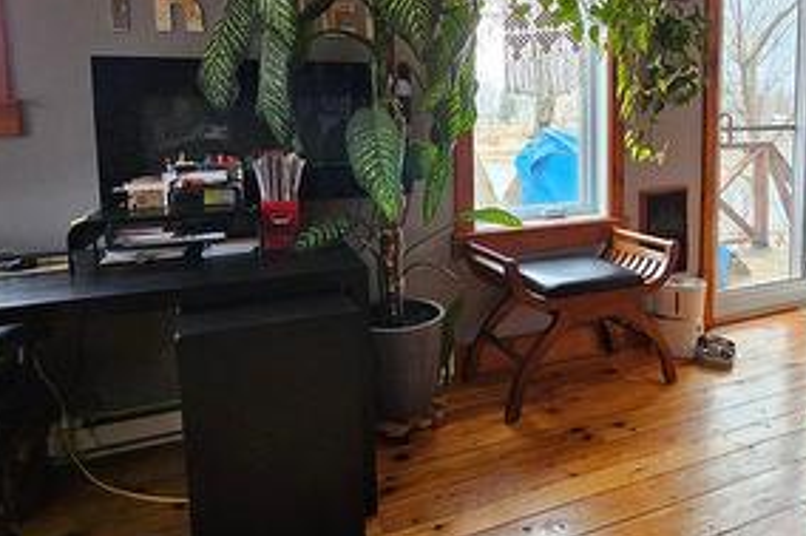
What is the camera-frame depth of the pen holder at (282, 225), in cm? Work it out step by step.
Edge pixels: (280, 199), (280, 249)
Real size parallel to the image plane ≈ 15.2 cm
Apparent size = 249 - 199 = 50 px
Focal length ≈ 640 px
Distance from the camera = focal length · real size / apparent size = 640 · 15.2 / 50 = 194.6 cm
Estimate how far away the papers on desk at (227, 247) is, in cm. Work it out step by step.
Edge pixels: (204, 250), (259, 245)
Real size parallel to the image plane ≈ 15.9 cm
Apparent size = √((259 - 204)² + (250 - 245)²) = 55 px
Distance from the camera = focal length · real size / apparent size = 640 · 15.9 / 55 = 185.0 cm
